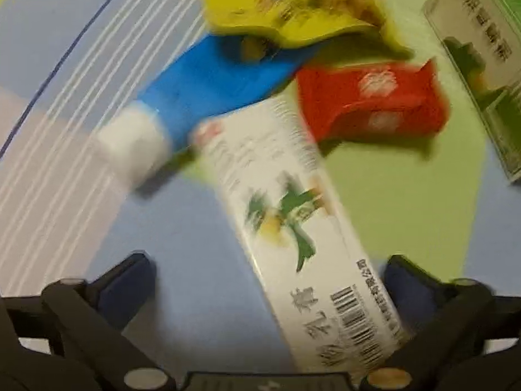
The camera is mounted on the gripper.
Along its longest axis, the red packet at x=377, y=100 measures 64 mm.
